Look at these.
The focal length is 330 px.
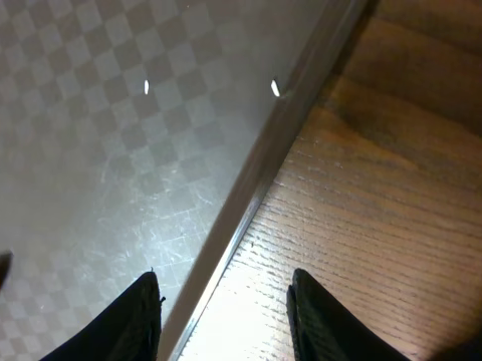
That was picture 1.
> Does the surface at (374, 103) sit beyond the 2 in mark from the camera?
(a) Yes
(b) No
a
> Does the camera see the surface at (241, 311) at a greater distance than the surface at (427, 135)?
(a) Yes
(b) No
a
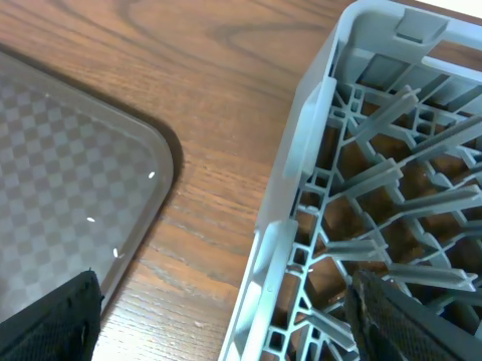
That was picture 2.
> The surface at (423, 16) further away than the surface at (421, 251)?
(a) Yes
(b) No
b
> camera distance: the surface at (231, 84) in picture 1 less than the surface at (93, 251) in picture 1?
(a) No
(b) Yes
b
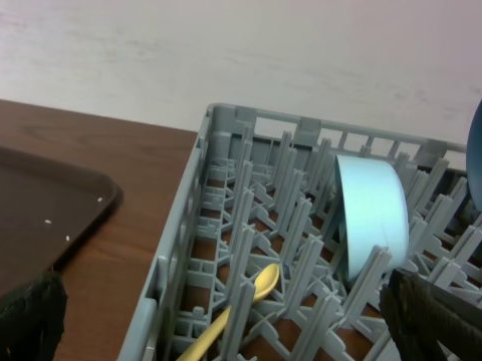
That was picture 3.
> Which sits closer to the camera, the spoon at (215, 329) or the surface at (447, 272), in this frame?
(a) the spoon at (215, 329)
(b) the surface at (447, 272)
a
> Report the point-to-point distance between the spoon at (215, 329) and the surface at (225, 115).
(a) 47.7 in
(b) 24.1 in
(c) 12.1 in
c
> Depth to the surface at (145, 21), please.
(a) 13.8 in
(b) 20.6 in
b
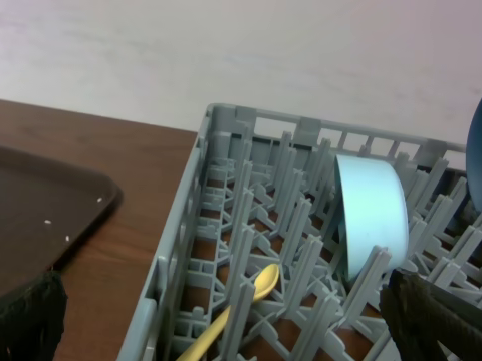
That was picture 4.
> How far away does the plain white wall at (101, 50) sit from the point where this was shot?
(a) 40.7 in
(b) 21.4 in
b
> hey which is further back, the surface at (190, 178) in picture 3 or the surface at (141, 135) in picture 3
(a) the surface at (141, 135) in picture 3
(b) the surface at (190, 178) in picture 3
a
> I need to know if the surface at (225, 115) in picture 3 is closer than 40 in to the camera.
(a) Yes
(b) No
a
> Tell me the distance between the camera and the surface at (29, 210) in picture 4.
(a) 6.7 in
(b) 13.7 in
b
